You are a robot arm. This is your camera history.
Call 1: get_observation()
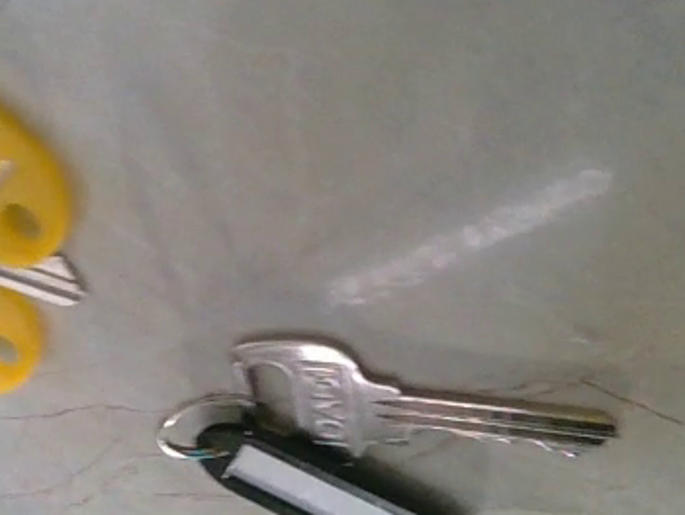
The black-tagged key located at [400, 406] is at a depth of 4.4 inches.
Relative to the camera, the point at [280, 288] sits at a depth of 4.1 inches.
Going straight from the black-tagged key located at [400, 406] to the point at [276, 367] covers 0.7 inches.
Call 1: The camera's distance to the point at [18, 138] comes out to 3.8 inches.
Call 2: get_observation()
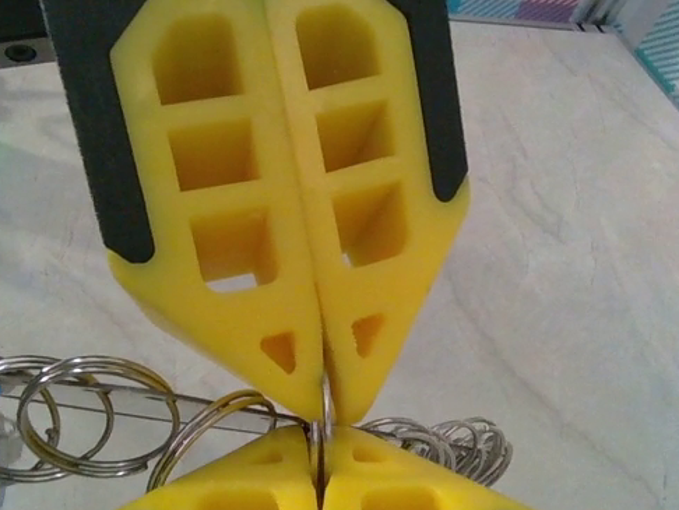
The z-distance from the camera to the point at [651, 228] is 19.6 inches.
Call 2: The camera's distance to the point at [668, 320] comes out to 17.1 inches.
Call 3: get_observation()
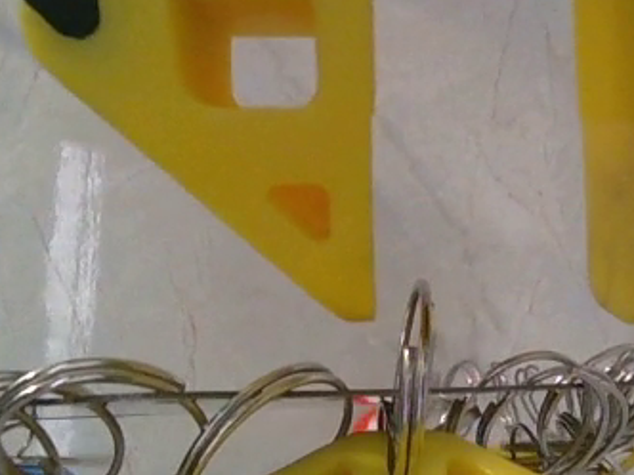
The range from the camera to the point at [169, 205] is 12.1 inches.
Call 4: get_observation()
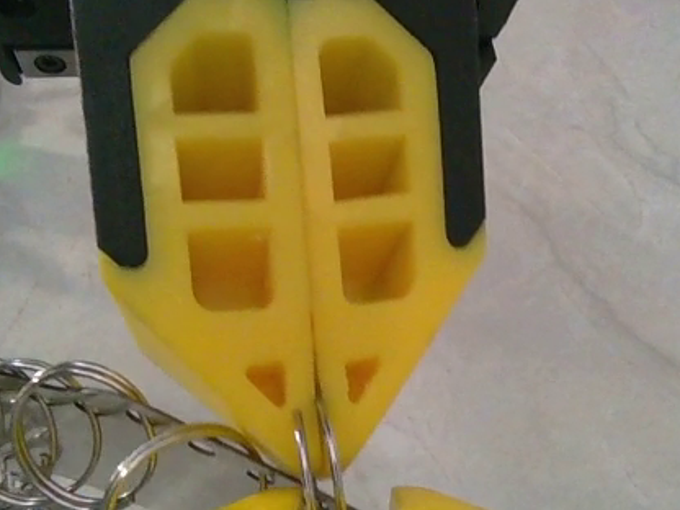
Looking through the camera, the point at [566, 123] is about 19.0 inches away.
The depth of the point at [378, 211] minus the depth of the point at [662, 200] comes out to -13.8 inches.
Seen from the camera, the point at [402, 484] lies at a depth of 11.9 inches.
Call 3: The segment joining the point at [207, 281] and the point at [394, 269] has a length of 2.9 inches.
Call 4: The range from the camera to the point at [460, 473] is 12.0 inches.
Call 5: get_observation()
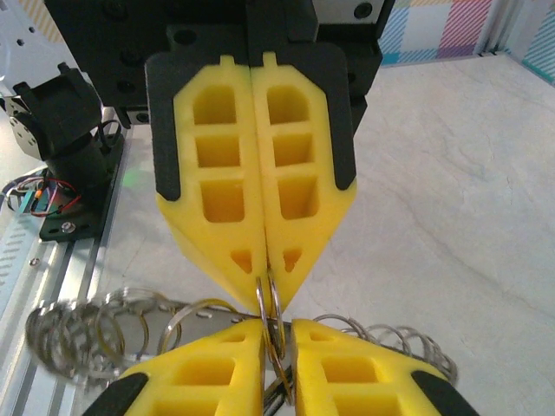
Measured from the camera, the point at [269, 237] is 3.3 inches away.
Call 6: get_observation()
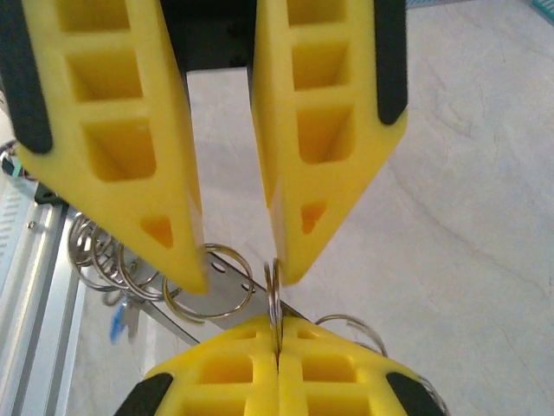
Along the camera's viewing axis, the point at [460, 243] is 13.6 inches out.
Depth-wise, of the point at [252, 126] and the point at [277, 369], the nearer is the point at [277, 369].
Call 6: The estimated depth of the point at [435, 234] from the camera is 13.9 inches.
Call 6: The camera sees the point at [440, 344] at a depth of 11.5 inches.
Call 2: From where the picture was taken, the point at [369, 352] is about 3.0 inches away.
